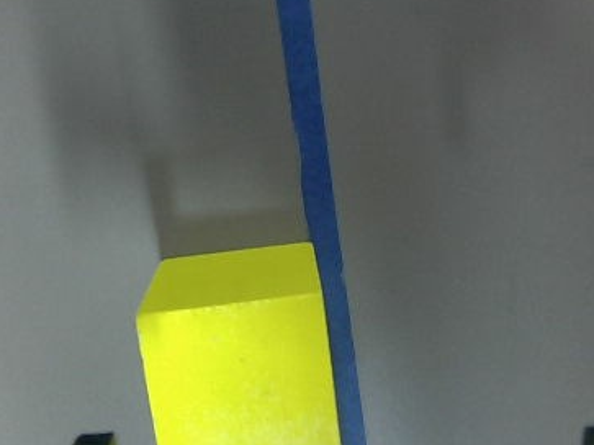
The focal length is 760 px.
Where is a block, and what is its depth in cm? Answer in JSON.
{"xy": [233, 331], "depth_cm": 19.9}
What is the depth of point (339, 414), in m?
0.26
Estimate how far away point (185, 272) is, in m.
0.23
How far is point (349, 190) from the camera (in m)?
0.24
